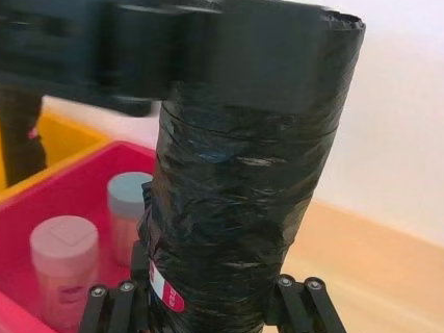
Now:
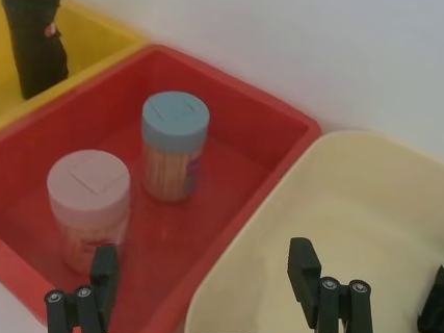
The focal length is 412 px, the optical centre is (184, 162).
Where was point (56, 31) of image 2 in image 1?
[37, 135]
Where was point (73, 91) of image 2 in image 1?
[51, 176]
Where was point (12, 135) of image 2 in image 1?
[1, 211]
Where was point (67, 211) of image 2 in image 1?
[46, 260]
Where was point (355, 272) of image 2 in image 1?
hidden
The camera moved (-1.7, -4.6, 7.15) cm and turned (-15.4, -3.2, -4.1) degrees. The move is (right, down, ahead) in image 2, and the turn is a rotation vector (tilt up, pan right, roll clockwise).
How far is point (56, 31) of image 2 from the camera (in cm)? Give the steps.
Same point in image 1: (37, 135)
Lens distortion: small
Without the rotation = (37, 135) rotated by (15.4, 3.2, 4.1) degrees = (61, 10)
Disparity in y = 10 - 31 = -21 px
Pixels from centre = 10 - 162 = -152 px
Depth = (focal length * move down - pixels from centre * move ahead) / disparity = (412 * (-4.6) - (-152) * 7.15) / (-21) = (-1895.2 - (-1086.8)) / (-21) = -808.4 / (-21) = 38.5 cm
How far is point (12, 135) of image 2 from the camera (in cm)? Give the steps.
Same point in image 1: (1, 211)
Lens distortion: small
Without the rotation = (1, 211) rotated by (15.4, 3.2, 4.1) degrees = (28, 87)
Disparity in y = 87 - 135 = -48 px
Pixels from centre = 87 - 162 = -75 px
Depth = (focal length * move down - pixels from centre * move ahead) / disparity = (412 * (-4.6) - (-75) * 7.15) / (-48) = (-1895.2 - (-536.25)) / (-48) = -1358.95 / (-48) = 28.3 cm
